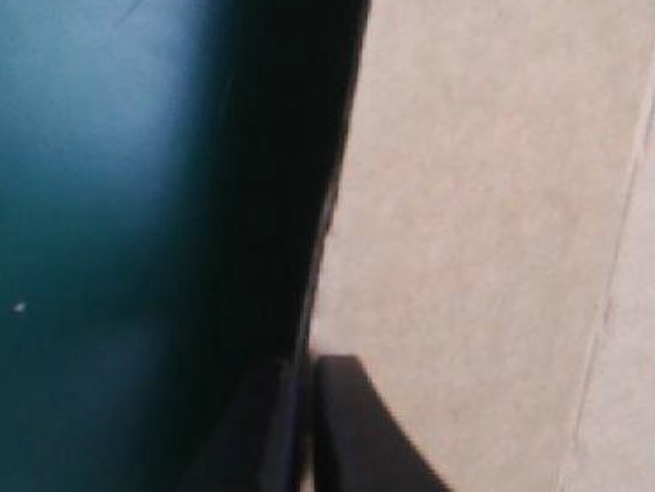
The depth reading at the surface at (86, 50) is 13.9 cm.
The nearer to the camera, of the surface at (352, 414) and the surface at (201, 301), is the surface at (352, 414).
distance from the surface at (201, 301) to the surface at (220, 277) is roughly 0.5 cm
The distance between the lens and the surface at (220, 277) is 15.8 cm.
